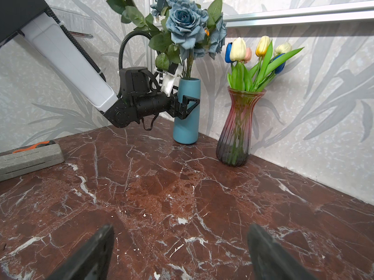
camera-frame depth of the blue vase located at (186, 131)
Its depth is about 57.7 cm.
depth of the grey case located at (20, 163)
Its depth is about 37.8 cm.
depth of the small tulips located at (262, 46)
Its depth is about 41.4 cm.
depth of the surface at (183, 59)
Its depth is about 41.2 cm.
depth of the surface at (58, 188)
Its depth is about 36.3 cm.
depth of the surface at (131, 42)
Its depth is about 74.4 cm.
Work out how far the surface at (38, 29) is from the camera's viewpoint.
Maybe 24.5 cm.
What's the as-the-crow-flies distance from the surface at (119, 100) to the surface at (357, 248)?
I'd say 56.0 cm.
